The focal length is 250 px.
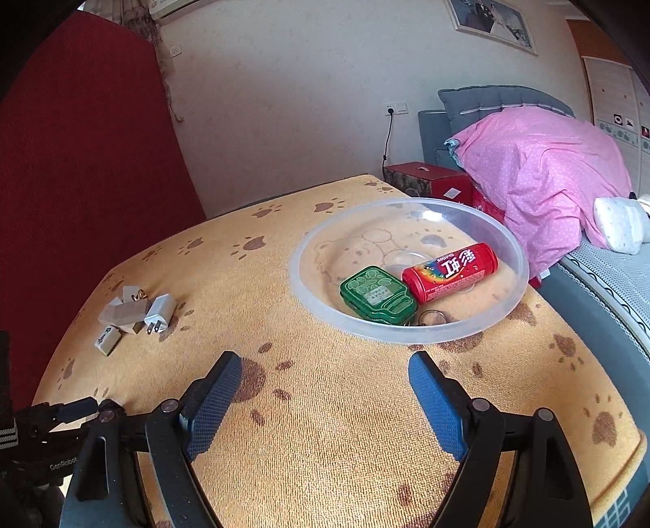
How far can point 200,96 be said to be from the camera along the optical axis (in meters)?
1.072

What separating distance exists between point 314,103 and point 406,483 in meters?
1.677

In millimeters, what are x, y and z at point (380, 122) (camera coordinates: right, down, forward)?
(345, -1055, 1339)

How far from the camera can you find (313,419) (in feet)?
0.472

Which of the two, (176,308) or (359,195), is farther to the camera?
(359,195)

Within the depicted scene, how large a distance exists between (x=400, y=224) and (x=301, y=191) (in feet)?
0.967

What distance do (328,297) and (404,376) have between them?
0.101 m

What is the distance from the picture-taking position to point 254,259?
1.063ft

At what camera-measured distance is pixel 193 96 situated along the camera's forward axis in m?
1.061

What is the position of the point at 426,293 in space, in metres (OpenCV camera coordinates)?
(0.077, 0.005, 0.182)

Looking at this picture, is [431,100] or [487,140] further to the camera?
[431,100]

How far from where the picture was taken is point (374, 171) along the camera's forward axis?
1.512 meters

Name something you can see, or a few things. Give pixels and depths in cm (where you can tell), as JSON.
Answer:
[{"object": "metal ring", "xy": [433, 317]}, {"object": "clear plastic bowl", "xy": [309, 293]}, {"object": "pink quilt", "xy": [540, 171]}, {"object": "red candy tube", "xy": [451, 270], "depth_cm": 18.5}, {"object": "green tin", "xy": [376, 295], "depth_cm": 19.5}]

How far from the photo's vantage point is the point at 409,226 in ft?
1.021

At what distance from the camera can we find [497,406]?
0.118 m

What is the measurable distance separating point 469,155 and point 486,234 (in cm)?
122.9

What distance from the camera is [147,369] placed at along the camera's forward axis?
0.201 meters

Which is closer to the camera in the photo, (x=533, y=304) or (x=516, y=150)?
(x=533, y=304)
